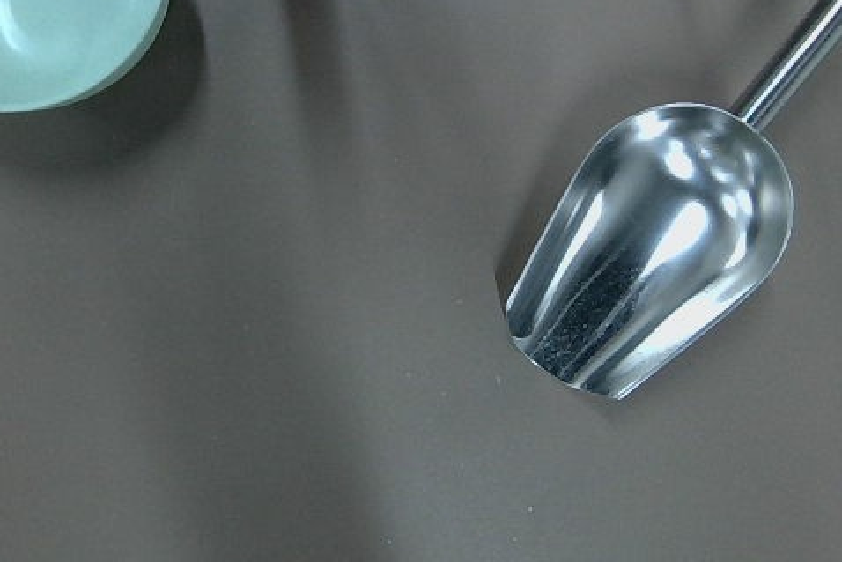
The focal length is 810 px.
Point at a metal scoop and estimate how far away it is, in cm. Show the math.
Pixel: (666, 226)
Edges: (656, 107), (787, 238)
Size in pixels = √((787 − 656)² + (238 − 107)²) = 185 px
Real size ≈ 8.3 cm
Distance from the camera = focal length × real size / size in pixels = 810 × 8.3 / 185 = 36.3 cm
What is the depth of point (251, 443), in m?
0.396
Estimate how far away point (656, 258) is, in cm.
38.0
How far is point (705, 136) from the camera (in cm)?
37.4
